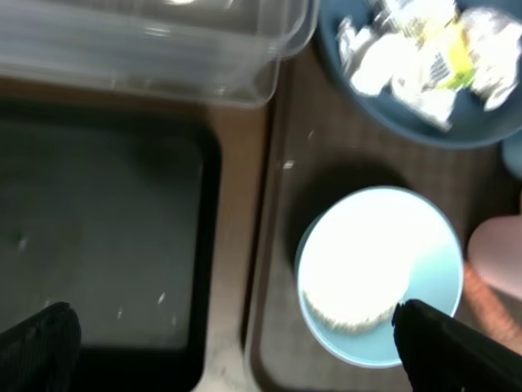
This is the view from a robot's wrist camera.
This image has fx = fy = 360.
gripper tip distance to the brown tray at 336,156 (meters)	0.22
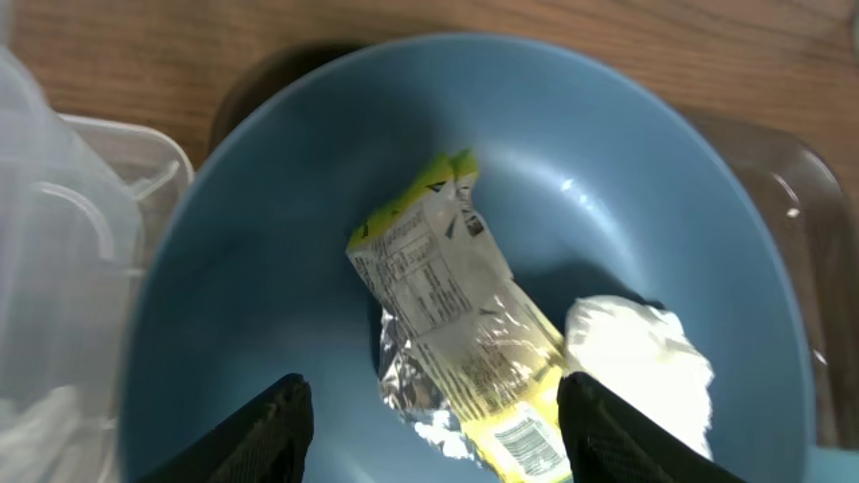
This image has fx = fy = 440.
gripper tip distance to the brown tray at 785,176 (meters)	0.24
